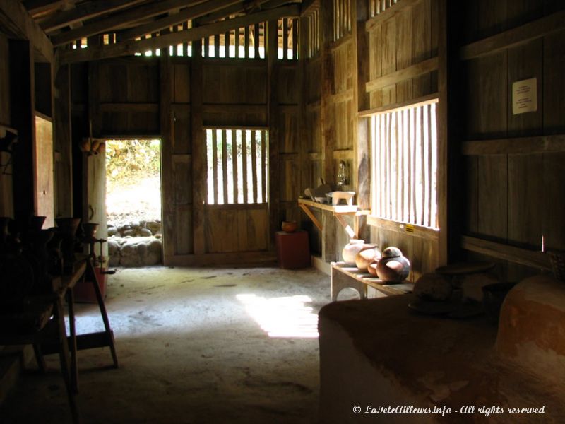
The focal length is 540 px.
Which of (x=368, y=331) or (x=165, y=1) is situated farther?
(x=165, y=1)

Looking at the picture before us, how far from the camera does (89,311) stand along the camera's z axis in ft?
21.6

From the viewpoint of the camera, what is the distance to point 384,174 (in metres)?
6.81

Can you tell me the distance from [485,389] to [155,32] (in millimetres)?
8500

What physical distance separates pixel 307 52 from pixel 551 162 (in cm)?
642

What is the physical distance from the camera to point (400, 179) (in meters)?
6.33

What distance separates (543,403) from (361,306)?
1.58m

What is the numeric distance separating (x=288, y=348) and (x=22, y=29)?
3846mm

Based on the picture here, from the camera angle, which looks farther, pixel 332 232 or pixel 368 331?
pixel 332 232

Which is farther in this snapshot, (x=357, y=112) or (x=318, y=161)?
(x=318, y=161)

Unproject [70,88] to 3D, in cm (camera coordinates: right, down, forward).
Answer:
(-352, -205, 903)

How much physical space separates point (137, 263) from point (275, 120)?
3.52 meters

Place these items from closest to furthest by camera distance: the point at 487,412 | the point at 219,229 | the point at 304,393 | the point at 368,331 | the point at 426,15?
the point at 487,412
the point at 368,331
the point at 304,393
the point at 426,15
the point at 219,229

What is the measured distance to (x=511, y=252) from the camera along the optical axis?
423 cm

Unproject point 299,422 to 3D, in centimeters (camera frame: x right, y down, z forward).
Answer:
(11, 145, 373)

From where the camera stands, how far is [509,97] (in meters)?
4.31

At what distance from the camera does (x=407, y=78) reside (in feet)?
19.4

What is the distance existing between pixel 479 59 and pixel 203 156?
5.78 meters

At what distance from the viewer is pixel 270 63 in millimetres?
9680

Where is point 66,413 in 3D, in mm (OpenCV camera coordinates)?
(-1540, 1439, 3869)

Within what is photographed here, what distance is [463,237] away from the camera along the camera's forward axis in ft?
16.1

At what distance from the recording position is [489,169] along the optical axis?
4578 millimetres

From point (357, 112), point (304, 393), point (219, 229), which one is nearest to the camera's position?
point (304, 393)
